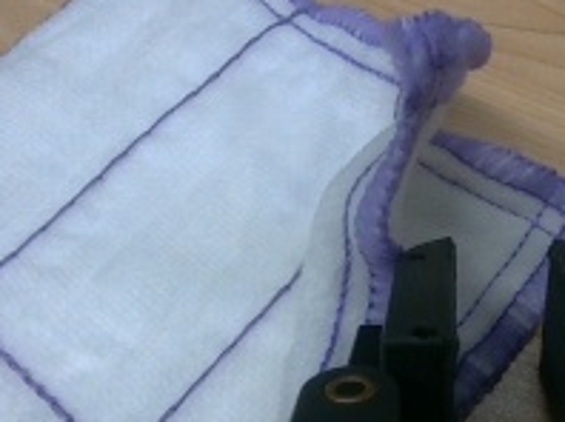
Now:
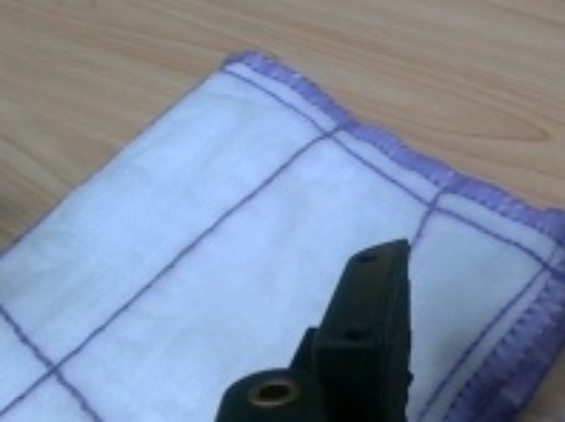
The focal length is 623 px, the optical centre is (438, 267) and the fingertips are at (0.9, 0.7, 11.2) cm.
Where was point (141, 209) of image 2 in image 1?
[57, 110]
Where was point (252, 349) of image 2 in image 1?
[204, 272]
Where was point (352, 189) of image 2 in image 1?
[318, 82]
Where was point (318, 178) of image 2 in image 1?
[276, 70]
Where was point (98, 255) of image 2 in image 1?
[5, 166]
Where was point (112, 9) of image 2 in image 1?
out of view
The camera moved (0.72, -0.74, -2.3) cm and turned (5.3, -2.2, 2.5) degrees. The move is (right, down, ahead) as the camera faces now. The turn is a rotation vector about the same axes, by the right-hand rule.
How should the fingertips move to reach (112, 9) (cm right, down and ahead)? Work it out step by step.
In image 1: out of view, so can't triangulate
Estimated depth ≈ 24.2 cm
Right of the camera ≈ -12.8 cm
Down from the camera ≈ -10.1 cm
Offset = (right, down, depth) - fingertips = (-12.8, -10.1, 24.2) - (0.9, 0.7, 11.2) = (-13.7, -10.8, 13.0) cm
Between the fingers? no
